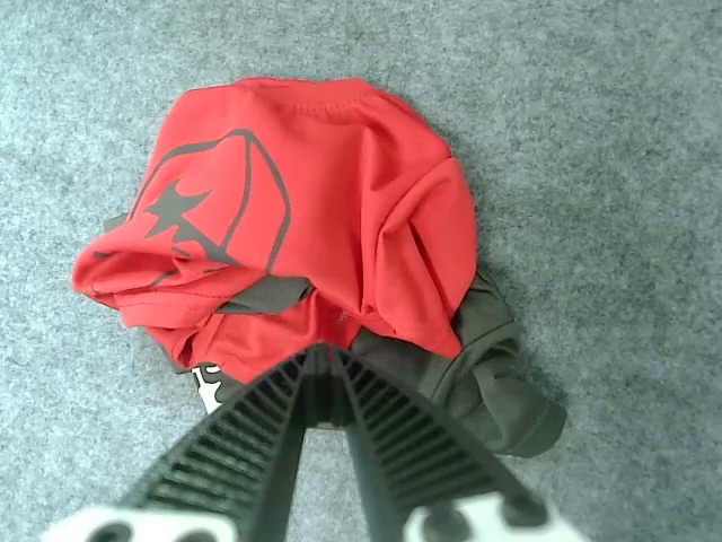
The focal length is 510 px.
The camera sees the olive shirt at <485, 378> at a depth of 25.6 centimetres.
The camera's distance to the point at <108, 150> is greater than its distance to the point at <472, 288> by 5.3 centimetres.
The actual distance between the olive shirt at <485, 378> and the point at <336, 398> is close to 15.4 centimetres.
The distance between the lens and the point at <336, 398> is 12.1 centimetres.
